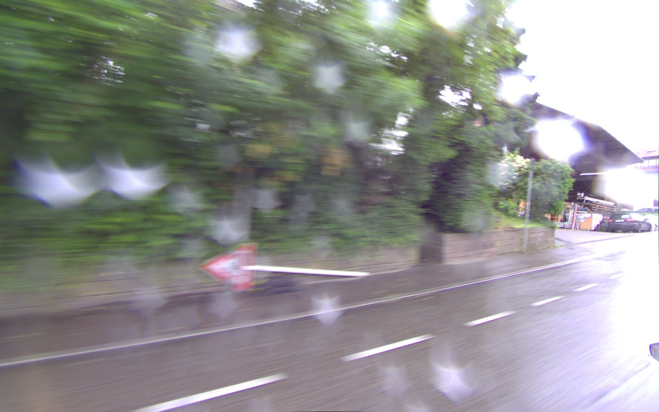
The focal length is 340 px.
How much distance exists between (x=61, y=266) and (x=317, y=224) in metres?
4.11

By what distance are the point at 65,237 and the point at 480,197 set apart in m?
9.36

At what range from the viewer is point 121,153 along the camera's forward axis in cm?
486

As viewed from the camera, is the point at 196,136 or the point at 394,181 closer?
the point at 196,136

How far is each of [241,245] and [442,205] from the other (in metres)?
5.91

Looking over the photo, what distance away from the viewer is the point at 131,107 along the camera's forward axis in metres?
4.49

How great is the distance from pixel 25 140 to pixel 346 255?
18.0 feet

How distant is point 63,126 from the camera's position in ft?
13.9

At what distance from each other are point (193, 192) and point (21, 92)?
2.31m

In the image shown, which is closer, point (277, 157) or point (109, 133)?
point (109, 133)

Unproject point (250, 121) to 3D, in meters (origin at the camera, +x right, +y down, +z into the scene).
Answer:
(-1.31, -1.34, 5.41)

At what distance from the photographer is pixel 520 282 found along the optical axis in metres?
7.23

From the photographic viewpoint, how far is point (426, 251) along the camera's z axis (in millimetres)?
9633

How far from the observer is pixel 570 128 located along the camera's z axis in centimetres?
2860

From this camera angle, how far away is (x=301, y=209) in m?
6.61

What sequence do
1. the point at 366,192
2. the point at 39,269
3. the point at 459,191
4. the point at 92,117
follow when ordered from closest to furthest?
the point at 92,117
the point at 39,269
the point at 366,192
the point at 459,191

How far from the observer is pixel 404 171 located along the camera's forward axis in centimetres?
791

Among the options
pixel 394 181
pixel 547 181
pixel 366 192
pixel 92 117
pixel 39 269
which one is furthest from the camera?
pixel 547 181

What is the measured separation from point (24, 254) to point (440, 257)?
28.2 feet

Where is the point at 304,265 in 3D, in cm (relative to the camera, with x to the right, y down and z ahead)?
(-54, 109, 677)

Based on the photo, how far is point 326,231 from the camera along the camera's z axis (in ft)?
22.9

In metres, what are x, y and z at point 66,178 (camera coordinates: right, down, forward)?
(-3.68, -0.41, 4.69)

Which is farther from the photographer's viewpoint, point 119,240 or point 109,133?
point 119,240
